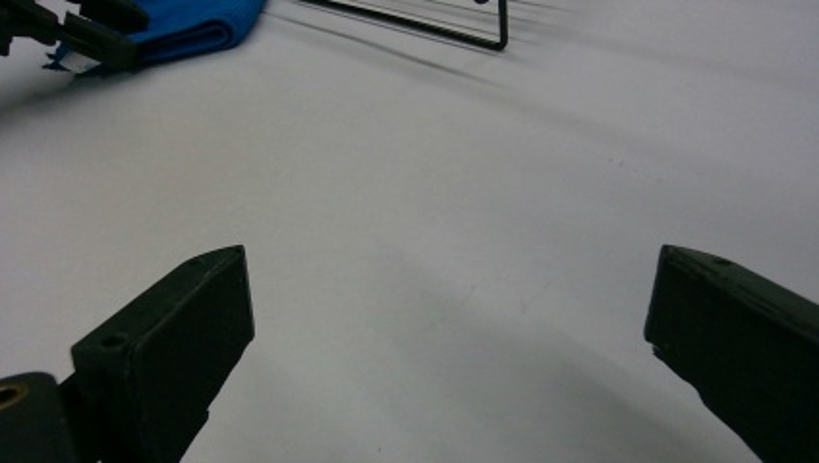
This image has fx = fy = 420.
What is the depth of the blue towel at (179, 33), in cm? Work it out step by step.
Actual span: about 8.4 cm
Endpoints: (136, 33), (248, 33)
Span in pixels = 248 - 136 = 112 px
Distance from the camera = focal length * actual span / span in pixels = 420 * 8.4 / 112 = 31.5 cm
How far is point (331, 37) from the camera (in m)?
0.278
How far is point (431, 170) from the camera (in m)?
0.186
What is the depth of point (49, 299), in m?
0.187
